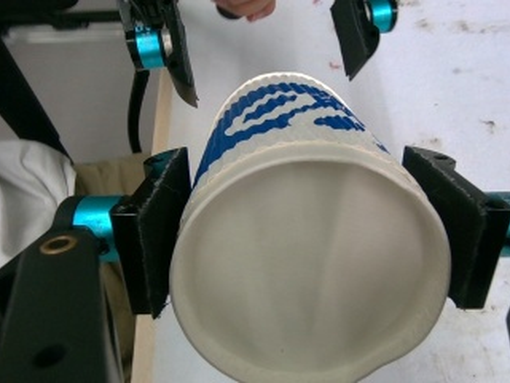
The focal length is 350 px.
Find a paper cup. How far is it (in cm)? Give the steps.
Position in the image: (311, 262)
Edges: (192, 342), (391, 158)
Apparent size = √((391 - 192)² + (342 - 158)²) = 271 px
Actual size ≈ 6.3 cm
Depth = focal length × actual size / apparent size = 350 × 6.3 / 271 = 8.1 cm
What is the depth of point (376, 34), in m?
0.151
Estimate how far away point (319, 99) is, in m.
0.095
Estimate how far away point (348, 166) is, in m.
0.068
